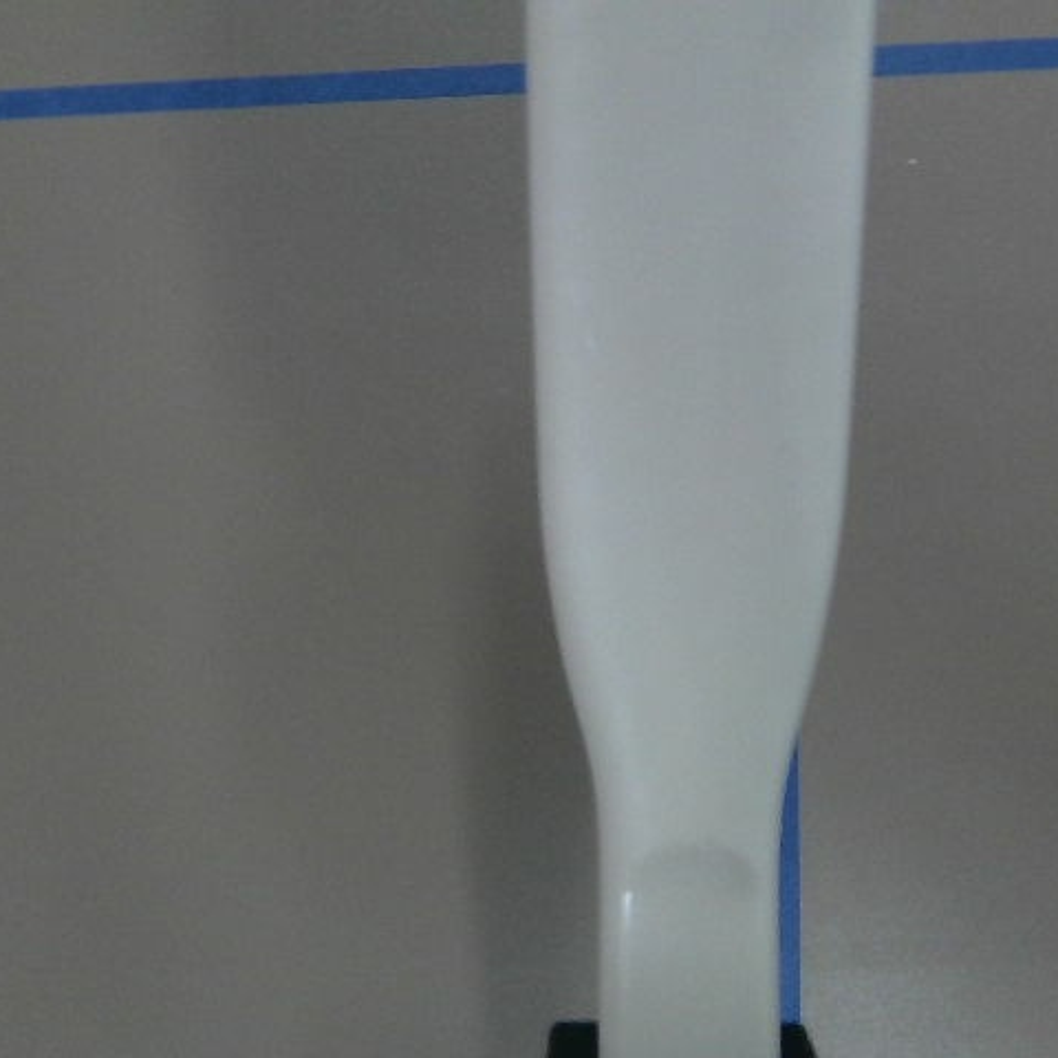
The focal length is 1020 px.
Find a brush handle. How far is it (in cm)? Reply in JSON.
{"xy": [695, 126], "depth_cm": 9.9}
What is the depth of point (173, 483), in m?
0.364
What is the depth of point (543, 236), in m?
0.107
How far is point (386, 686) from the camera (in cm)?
36.8
